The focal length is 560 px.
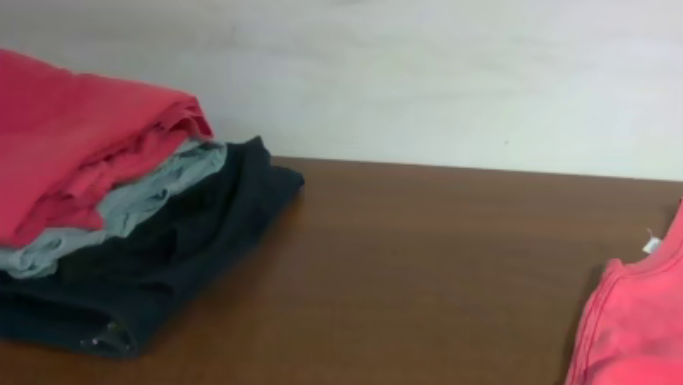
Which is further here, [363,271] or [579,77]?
[579,77]

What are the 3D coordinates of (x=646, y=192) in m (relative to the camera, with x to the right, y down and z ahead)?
(0.334, -0.001, 0.572)

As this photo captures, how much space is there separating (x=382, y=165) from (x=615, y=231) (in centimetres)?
25.7

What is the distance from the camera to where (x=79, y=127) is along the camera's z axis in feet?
1.36

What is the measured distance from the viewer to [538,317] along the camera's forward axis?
0.39 metres

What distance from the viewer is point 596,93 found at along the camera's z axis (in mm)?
575

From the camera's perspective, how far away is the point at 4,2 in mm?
604

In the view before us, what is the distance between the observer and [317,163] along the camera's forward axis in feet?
2.05

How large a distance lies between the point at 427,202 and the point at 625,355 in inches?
9.88

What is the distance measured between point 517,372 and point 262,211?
247 mm

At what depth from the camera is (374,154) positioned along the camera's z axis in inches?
24.87

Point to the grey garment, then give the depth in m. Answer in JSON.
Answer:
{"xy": [124, 211], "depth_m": 0.417}

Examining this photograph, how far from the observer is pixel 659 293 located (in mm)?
398

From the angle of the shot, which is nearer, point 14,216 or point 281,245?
point 14,216

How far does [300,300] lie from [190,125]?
17.3cm

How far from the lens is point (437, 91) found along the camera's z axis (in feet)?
1.95

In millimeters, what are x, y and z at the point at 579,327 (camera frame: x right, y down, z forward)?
(166, 94, 366)

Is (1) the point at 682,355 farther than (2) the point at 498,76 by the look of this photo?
No
